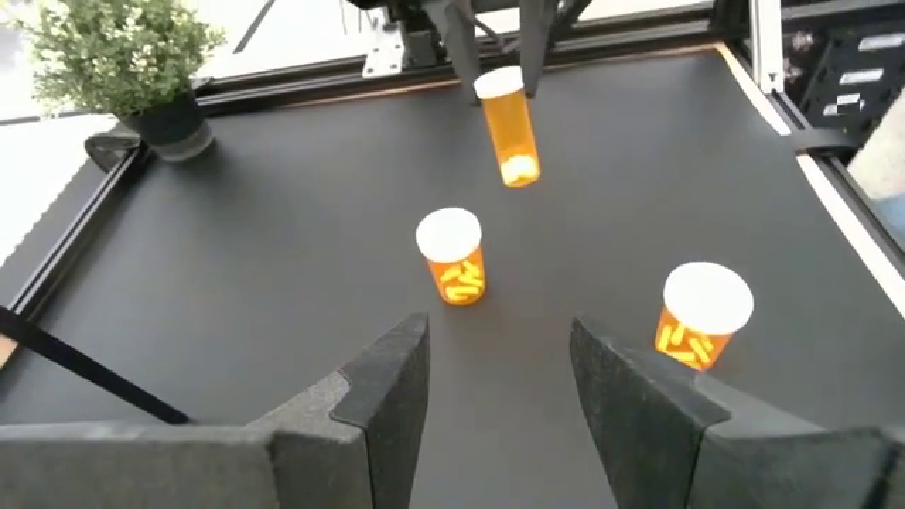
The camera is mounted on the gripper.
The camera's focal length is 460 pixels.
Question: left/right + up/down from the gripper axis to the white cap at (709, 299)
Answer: You'd move 5.3 inches right and 2.2 inches down.

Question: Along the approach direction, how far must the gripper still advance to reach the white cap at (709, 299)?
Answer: 5.6 inches ahead.

